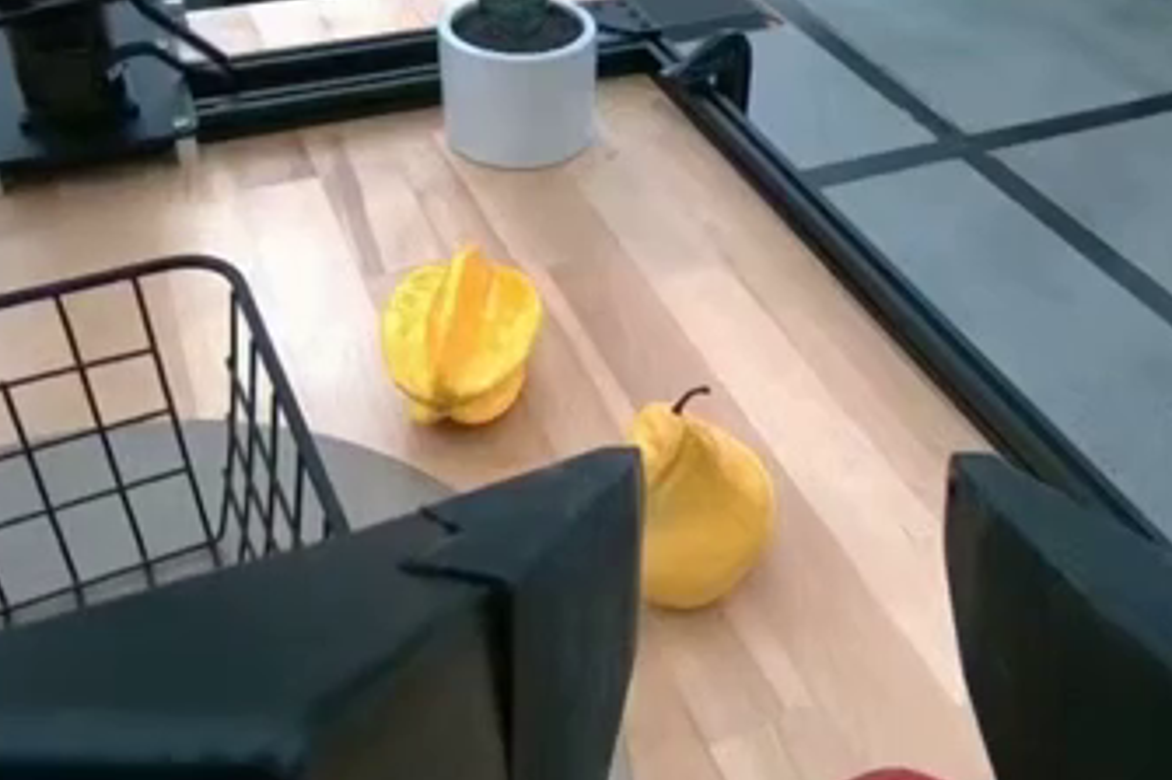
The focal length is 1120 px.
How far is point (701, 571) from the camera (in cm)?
42.8
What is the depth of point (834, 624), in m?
0.448
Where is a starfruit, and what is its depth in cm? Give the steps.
Position in the image: (460, 316)
Opposite edges: (461, 253), (461, 421)
Size in pixels = 421 - 253 = 168 px
Physical size ~ 8.0 cm
Distance from the camera = focal length * physical size / size in pixels = 1120 * 8.0 / 168 = 53.3 cm
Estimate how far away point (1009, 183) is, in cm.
246.7
